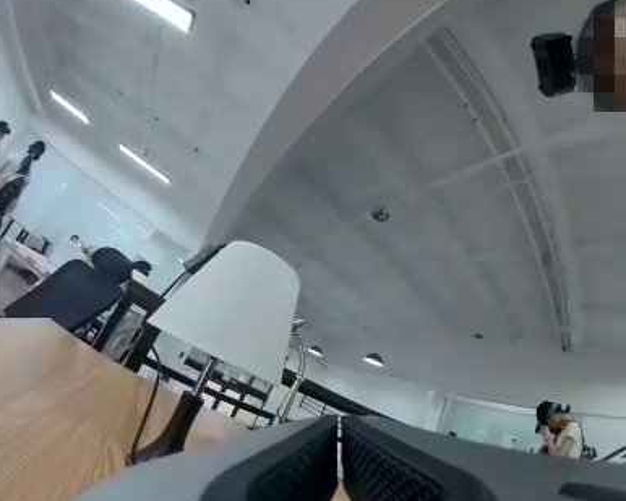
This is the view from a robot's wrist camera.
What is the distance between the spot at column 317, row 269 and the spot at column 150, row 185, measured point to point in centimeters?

442 cm

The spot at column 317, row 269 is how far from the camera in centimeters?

519 cm

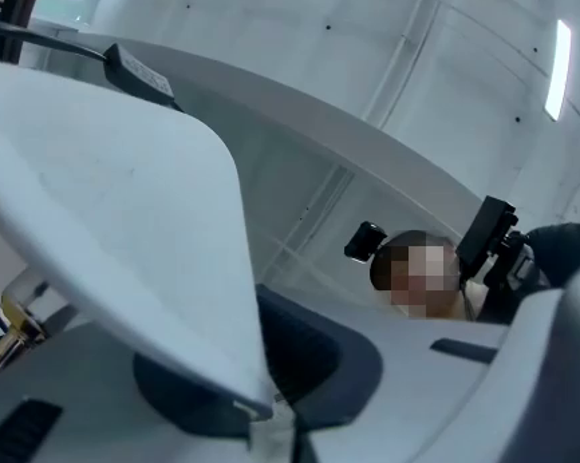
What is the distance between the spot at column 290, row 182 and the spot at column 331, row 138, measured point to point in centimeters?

150 cm

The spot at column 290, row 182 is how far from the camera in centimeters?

253 cm

